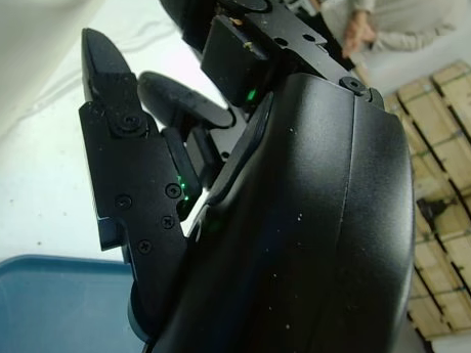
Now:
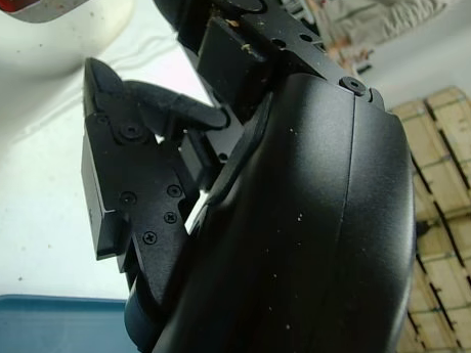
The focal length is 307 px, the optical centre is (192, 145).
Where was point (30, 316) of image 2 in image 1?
[51, 277]
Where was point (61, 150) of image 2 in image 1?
[69, 126]
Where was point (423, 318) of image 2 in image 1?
[447, 298]
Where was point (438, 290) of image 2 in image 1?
[460, 268]
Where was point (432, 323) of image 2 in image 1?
[457, 303]
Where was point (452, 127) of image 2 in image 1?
[460, 102]
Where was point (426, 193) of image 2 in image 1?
[440, 171]
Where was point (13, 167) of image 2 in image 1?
[24, 140]
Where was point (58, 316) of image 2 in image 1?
[78, 278]
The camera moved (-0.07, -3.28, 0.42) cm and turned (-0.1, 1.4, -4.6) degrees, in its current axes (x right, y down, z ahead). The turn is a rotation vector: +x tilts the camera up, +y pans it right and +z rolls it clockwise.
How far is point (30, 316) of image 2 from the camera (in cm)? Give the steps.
Same point in image 1: (51, 277)
Lens distortion: small
With the camera's turn undone = (51, 277) rotated by (0.1, -1.4, 4.6) degrees = (32, 266)
Disparity in y = 266 − 316 = -50 px
Pixels from centre = 266 − 145 = 121 px
Depth = (focal length × move down − pixels from centre × move ahead) / disparity = (307 × (-3.28) − 121 × 0.42) / (-50) = (-1006.96 − 50.82) / (-50) = -1057.78 / (-50) = 21.2 cm
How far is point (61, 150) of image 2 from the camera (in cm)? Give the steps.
Same point in image 1: (69, 126)
Lens distortion: small
With the camera's turn undone = (69, 126) rotated by (0.1, -1.4, 4.6) degrees = (62, 115)
Disparity in y = 115 − 150 = -35 px
Pixels from centre = 115 − 145 = -30 px
Depth = (focal length × move down − pixels from centre × move ahead) / disparity = (307 × (-3.28) − (-30) × 0.42) / (-35) = (-1006.96 − (-12.6)) / (-35) = -994.36 / (-35) = 28.4 cm
